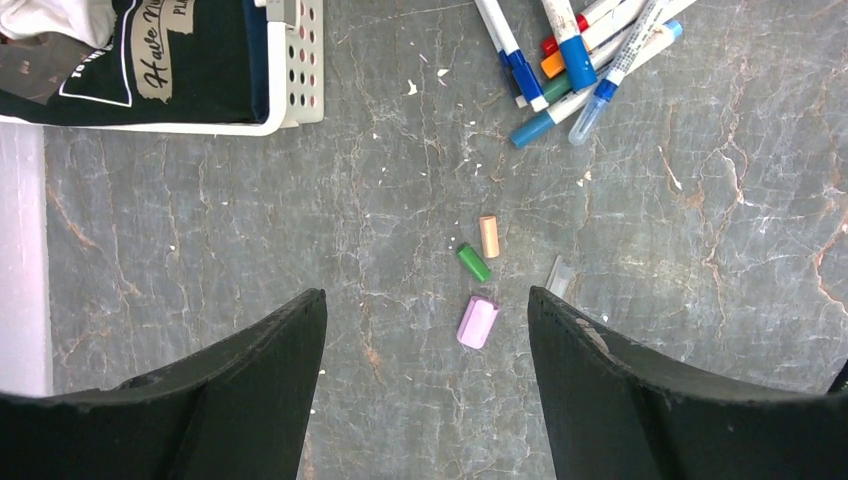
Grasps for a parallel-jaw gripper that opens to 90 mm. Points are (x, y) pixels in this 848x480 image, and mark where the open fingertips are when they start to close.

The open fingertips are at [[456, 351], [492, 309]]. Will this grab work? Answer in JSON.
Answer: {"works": false, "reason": "finger_hits_object"}

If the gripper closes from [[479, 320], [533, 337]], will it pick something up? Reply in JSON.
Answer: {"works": false, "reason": "finger_hits_object"}

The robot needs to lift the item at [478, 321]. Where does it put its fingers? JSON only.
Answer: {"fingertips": [[453, 307], [504, 328]]}

